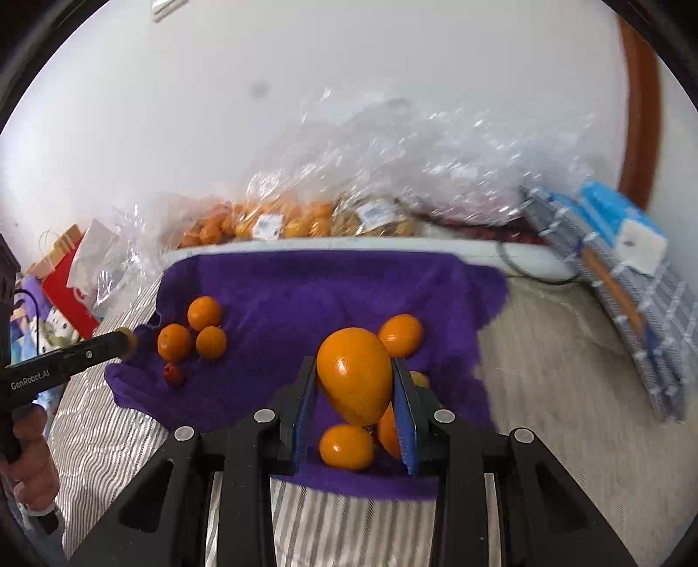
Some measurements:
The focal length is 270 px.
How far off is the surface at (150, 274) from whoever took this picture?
31.6 cm
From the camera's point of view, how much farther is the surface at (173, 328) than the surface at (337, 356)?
12.8 cm
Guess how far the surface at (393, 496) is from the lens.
12.2 cm
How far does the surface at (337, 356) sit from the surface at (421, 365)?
11.3 cm
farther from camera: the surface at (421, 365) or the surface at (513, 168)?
the surface at (513, 168)
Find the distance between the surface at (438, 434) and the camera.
7.1 cm
